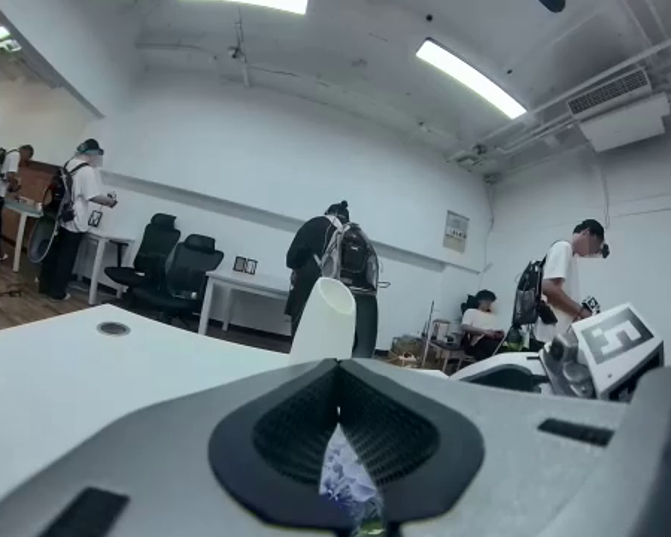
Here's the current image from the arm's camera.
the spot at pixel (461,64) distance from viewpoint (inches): 49.4
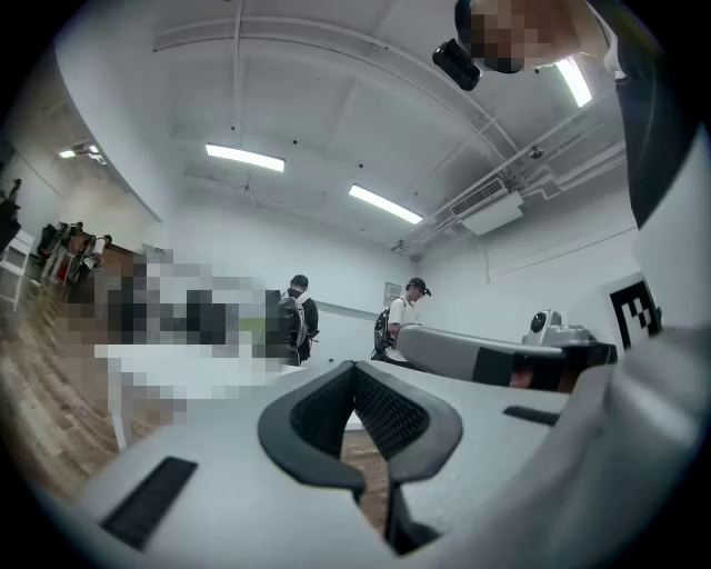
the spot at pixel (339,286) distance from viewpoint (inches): 130.6
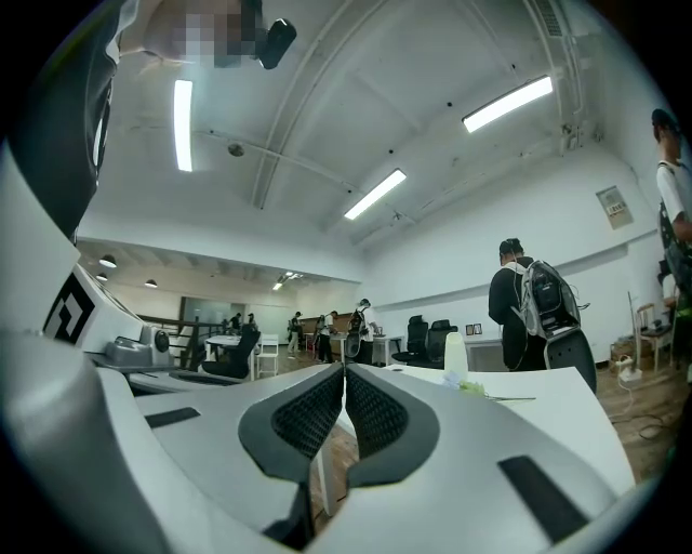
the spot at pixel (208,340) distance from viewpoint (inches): 79.0
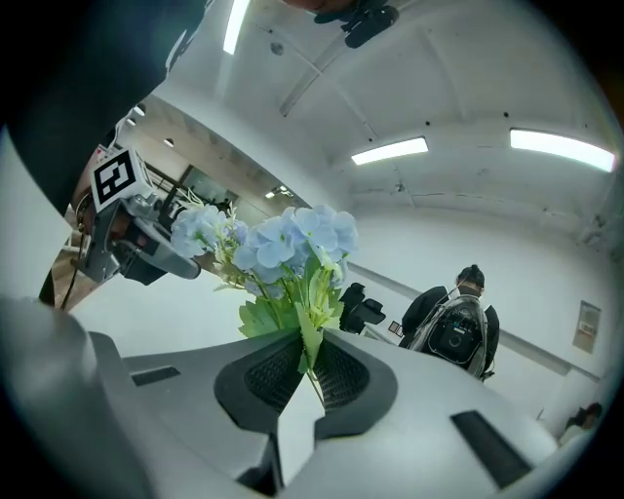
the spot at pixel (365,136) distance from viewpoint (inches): 86.7
